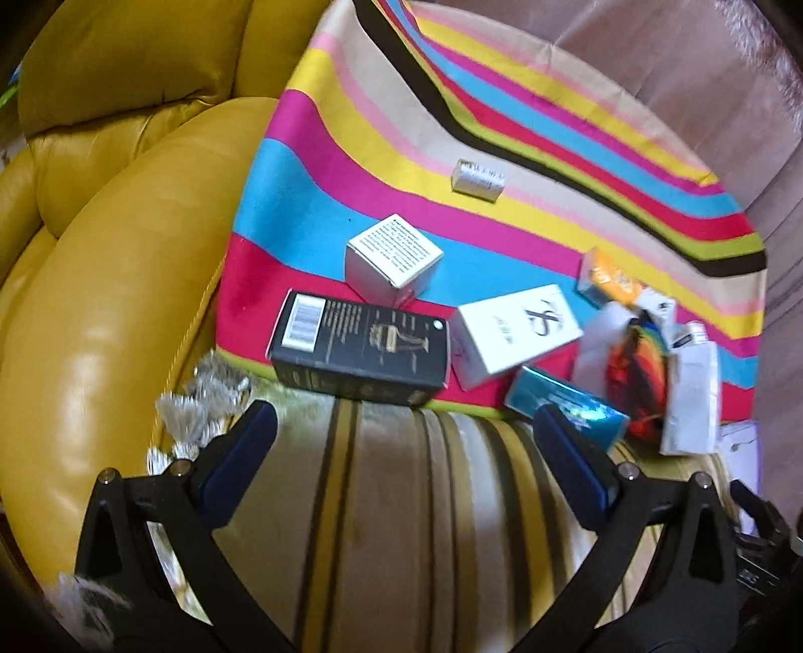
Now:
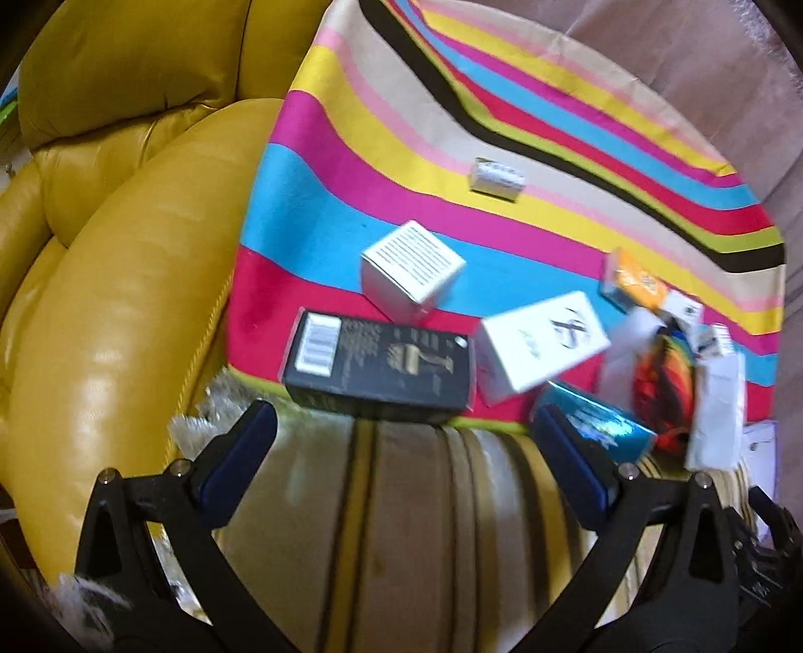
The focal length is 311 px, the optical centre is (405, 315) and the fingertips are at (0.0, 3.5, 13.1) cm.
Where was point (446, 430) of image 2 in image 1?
[424, 412]
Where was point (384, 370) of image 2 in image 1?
[364, 347]
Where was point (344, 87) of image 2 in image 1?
[336, 88]
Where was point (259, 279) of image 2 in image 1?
[249, 266]
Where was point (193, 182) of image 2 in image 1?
[188, 174]
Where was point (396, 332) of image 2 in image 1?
[376, 314]
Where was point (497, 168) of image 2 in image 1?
[478, 169]
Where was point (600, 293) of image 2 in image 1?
[576, 290]
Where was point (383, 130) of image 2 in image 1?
[372, 132]
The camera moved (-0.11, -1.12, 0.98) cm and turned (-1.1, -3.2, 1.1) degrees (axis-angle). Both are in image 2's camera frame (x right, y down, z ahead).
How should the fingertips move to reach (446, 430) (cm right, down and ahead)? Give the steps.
Match in image 1: (424, 412)
Lens distortion: too large to triangulate
Depth by eye ≈ 15.6 cm
Right of the camera ≈ 2.2 cm
Down from the camera ≈ 6.1 cm
From the fingertips = (right, down, depth) - fingertips = (2.2, 6.1, 15.6) - (0.0, 3.5, 13.1) = (2.2, 2.6, 2.5) cm
If I closed now, would that point be between the fingertips? no
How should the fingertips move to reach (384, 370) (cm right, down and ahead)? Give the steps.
Match in image 1: (364, 347)
Lens distortion: small
Corrected for the turn = (364, 347) rotated by (1.1, 3.2, -1.1) degrees = (382, 341)
Shift in y = 341 - 370 = -29 px
Pixels from centre = 341 - 315 = 26 px
Depth = (focal length × move down - pixels from centre × move ahead) / shift = (311 × (-1.12) - 26 × 0.98) / (-29) = (-348.32 - 25.48) / (-29) = -373.8 / (-29) = 12.9 cm
Right of the camera = (x - centre x) × depth / focal length = (384 - 405) × 12.9 / 311 = -0.9 cm
Down from the camera = (y - centre y) × depth / focal length = (370 - 315) × 12.9 / 311 = 2.3 cm
From the fingertips = (right, down, depth) - fingertips = (-0.9, 2.3, 12.9) - (0.0, 3.5, 13.1) = (-0.9, -1.2, -0.2) cm
If I closed now, would that point be between the fingertips? maybe
